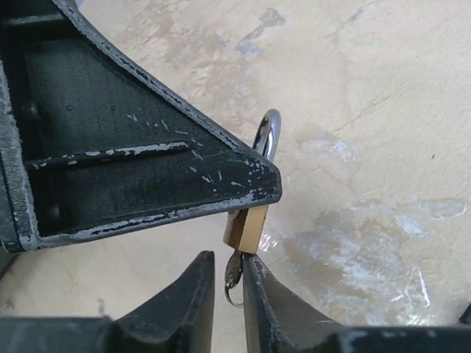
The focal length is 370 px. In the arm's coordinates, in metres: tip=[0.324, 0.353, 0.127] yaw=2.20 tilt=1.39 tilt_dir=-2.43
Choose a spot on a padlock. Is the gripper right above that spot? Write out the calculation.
Padlock: at (244, 230)
Where the gripper would land: (226, 258)
Offset right in the image ≈ 0.015 m
Offset up in the image ≈ 0.002 m
Image right, in the arm's axes = (cos(yaw), sin(yaw)) = (cos(2.20), sin(2.20)) = (-0.589, 0.808)
Image up, in the arm's axes = (-sin(yaw), cos(yaw)) = (-0.808, -0.589)
Move = offset right * image right + offset up * image up = 0.015 * (-0.589, 0.808) + 0.002 * (-0.808, -0.589) = (-0.010, 0.011) m
Goal = tip + move = (0.324, 0.353) + (-0.010, 0.011) = (0.314, 0.364) m
Distance to move = sqrt((-0.010)^2 + 0.011^2) = 0.015 m
Lined up (within 0.02 m)? 0.015 < 0.02, so yes
